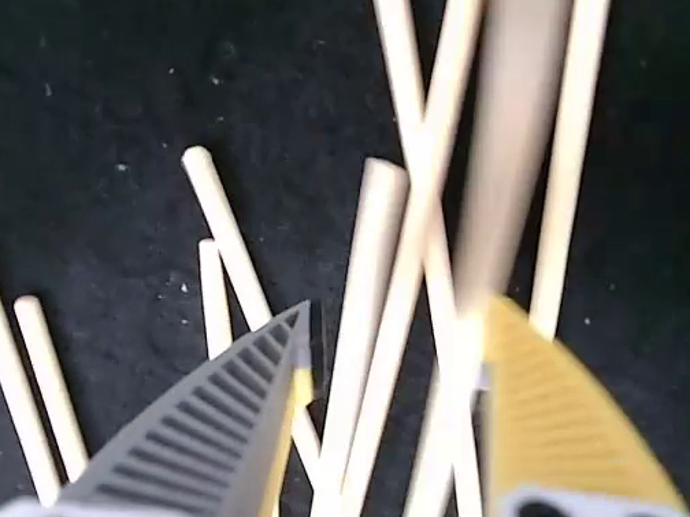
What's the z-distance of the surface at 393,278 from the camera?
138 mm or so.
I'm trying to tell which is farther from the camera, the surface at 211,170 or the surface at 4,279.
The surface at 4,279 is the more distant one.
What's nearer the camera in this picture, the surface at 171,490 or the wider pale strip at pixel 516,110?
The surface at 171,490 sits closer.
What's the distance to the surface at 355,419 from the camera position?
Approximately 152 mm.
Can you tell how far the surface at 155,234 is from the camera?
Depth: 148 mm.
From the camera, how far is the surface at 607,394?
I'd say 138 mm.
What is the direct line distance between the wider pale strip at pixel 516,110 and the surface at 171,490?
90 mm or so.
